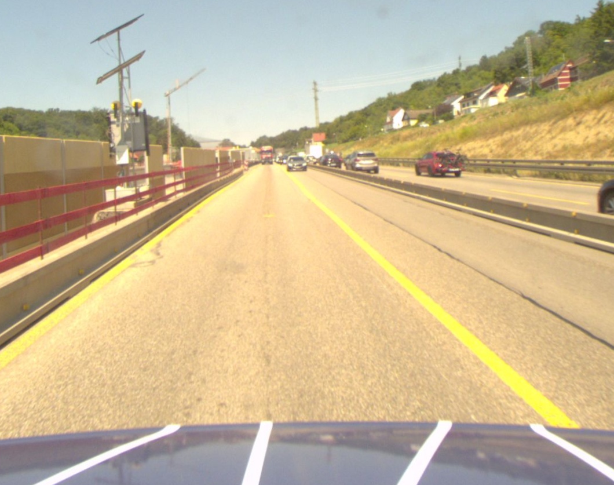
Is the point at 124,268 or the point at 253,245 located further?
the point at 253,245

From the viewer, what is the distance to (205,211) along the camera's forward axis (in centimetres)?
1582

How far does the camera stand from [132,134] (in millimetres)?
17309

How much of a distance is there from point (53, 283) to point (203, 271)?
8.29 feet

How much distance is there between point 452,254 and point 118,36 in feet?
44.2

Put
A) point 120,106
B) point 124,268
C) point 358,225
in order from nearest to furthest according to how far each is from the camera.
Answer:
1. point 124,268
2. point 358,225
3. point 120,106

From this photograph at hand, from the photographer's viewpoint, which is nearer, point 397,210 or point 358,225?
point 358,225

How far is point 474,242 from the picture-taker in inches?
381

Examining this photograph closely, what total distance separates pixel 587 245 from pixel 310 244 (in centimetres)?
436

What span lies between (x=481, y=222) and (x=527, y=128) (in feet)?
108

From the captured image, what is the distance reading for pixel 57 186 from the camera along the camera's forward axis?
2008 cm

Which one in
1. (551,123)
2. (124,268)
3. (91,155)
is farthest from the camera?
(551,123)

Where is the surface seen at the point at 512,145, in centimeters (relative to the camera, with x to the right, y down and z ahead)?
(1524, -737, 4021)

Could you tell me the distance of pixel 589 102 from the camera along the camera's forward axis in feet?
119

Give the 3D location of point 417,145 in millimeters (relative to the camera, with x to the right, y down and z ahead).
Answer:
(13705, -12291, 66511)

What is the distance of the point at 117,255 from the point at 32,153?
12415 millimetres

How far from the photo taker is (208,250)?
31.2 ft

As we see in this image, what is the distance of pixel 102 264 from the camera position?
7497 millimetres

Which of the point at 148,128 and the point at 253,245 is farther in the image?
the point at 148,128

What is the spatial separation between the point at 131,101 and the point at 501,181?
57.6 ft

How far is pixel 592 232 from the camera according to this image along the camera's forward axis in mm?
8088

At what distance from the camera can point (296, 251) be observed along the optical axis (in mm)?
9109

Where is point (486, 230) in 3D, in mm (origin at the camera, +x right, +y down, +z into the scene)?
(3489, -279, 10852)
